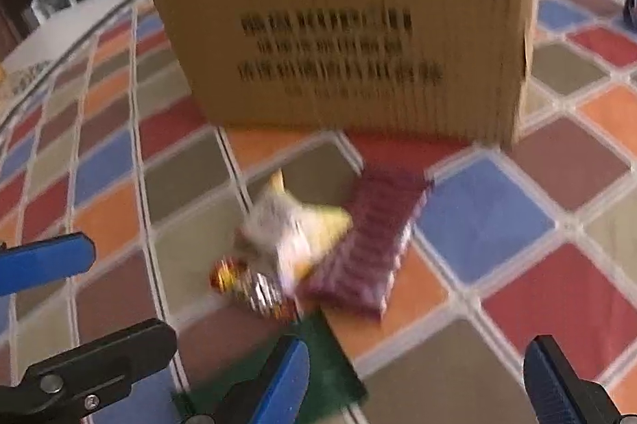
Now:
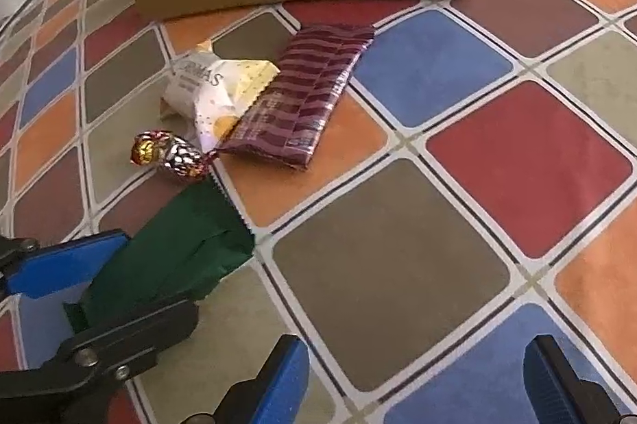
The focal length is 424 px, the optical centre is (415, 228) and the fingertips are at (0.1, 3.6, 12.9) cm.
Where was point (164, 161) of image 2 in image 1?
[247, 295]
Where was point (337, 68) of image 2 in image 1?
[403, 220]
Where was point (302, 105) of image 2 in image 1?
[374, 258]
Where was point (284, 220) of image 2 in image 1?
[363, 366]
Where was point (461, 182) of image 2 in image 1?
[509, 340]
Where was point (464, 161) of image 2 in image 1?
[512, 321]
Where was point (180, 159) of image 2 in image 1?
[263, 296]
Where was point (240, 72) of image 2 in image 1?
[317, 221]
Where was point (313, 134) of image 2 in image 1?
[384, 287]
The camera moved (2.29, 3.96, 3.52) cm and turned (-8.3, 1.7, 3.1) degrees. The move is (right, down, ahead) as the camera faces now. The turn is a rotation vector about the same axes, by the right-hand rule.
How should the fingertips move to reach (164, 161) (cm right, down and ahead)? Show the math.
Same point in image 1: (247, 295)
Lens distortion: too large to triangulate
Estimated depth ~ 16.5 cm
Right of the camera ~ -11.3 cm
Down from the camera ~ -3.0 cm
Offset = (right, down, depth) - fingertips = (-11.3, -3.0, 16.5) - (0.1, 3.6, 12.9) = (-11.4, -6.6, 3.6) cm
Between the fingers? no
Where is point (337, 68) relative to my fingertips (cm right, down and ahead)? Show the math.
Same point in image 1: (403, 220)
Lens distortion: too large to triangulate
Estimated depth ~ 18.7 cm
Right of the camera ~ -3.7 cm
Down from the camera ~ -7.5 cm
Offset = (right, down, depth) - fingertips = (-3.7, -7.5, 18.7) - (0.1, 3.6, 12.9) = (-3.8, -11.1, 5.8) cm
Between the fingers? no
